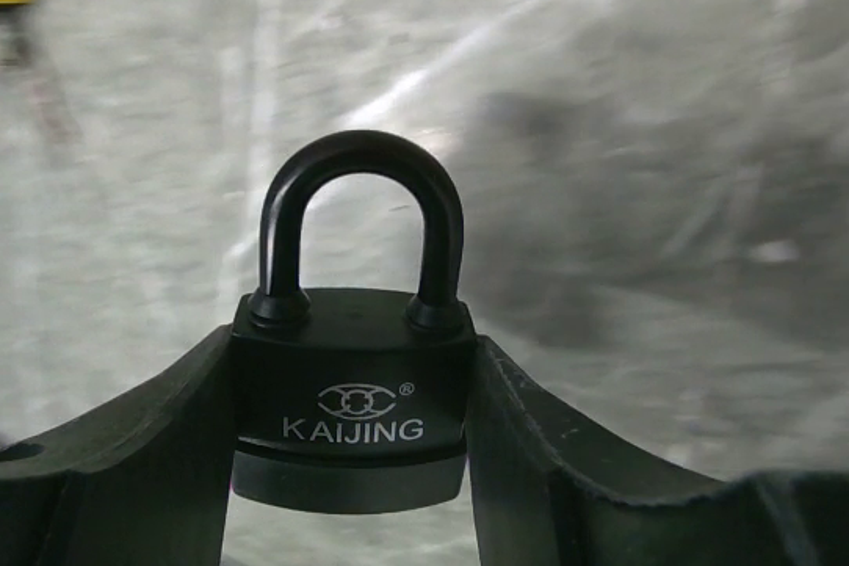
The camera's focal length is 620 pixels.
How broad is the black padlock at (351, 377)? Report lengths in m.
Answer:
0.051m
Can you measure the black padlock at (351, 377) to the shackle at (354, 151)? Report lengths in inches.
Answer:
1.7in
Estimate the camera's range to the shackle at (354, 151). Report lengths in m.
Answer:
0.116m
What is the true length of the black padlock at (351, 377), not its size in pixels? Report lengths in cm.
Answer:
8.0cm
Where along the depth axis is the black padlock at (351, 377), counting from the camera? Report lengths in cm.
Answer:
12.2cm
